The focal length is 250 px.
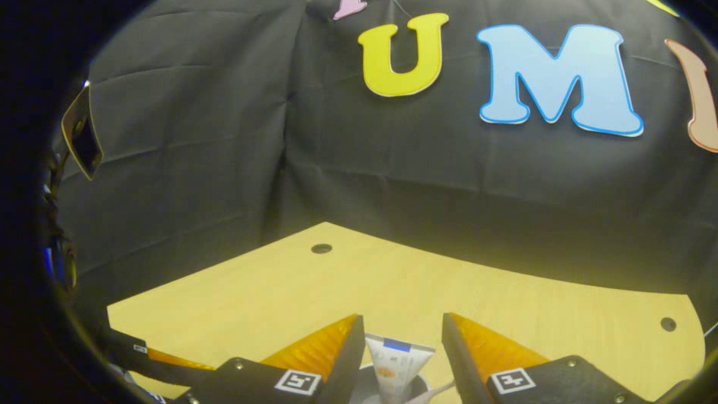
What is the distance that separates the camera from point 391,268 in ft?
1.67

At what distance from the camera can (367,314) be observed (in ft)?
1.20

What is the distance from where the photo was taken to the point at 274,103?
85.9 centimetres

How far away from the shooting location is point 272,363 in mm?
76

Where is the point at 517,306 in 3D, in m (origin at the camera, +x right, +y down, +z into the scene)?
(0.270, 0.211, 0.329)

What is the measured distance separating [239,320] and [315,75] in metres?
0.88

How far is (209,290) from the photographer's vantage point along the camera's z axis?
17.35 inches

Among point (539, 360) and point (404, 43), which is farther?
point (404, 43)

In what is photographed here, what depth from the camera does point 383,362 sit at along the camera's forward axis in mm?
123

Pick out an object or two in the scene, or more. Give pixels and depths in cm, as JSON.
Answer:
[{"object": "toothpaste", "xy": [395, 374], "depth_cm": 12.1}]

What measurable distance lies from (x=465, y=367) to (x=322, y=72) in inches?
37.66

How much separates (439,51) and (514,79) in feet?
0.73

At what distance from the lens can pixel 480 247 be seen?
1.707 feet

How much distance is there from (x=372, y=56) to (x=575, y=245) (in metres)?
0.79

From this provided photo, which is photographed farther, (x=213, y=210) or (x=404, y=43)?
(x=213, y=210)

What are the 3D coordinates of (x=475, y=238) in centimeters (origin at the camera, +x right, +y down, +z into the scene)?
(27.3, 10.0, 52.7)

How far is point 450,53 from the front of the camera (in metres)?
0.48

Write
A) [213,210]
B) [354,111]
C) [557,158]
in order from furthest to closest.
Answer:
[213,210] > [354,111] > [557,158]
